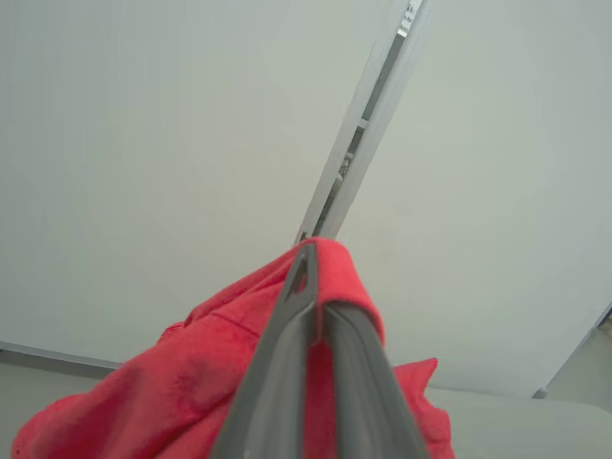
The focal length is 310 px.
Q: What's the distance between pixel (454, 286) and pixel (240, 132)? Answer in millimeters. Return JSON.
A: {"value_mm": 615}
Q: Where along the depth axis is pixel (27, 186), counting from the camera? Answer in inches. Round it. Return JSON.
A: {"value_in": 21}
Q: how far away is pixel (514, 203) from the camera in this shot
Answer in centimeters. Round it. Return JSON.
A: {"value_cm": 71}
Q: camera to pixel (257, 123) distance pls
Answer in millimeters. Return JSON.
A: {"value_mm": 564}
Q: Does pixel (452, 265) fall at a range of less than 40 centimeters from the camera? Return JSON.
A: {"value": false}
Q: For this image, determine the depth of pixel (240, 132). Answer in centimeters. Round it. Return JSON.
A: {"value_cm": 56}
